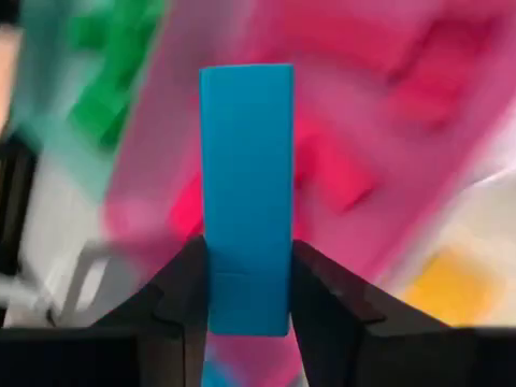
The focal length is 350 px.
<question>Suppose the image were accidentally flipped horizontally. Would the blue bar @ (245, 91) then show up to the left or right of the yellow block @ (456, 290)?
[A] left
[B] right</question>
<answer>B</answer>
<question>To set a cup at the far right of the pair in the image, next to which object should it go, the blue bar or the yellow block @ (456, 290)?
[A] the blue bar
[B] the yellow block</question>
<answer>B</answer>
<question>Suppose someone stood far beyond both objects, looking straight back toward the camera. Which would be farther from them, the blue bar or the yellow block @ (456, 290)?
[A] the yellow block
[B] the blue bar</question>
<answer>B</answer>
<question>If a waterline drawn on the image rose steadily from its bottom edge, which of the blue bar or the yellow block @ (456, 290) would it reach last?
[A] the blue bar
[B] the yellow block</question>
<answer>A</answer>
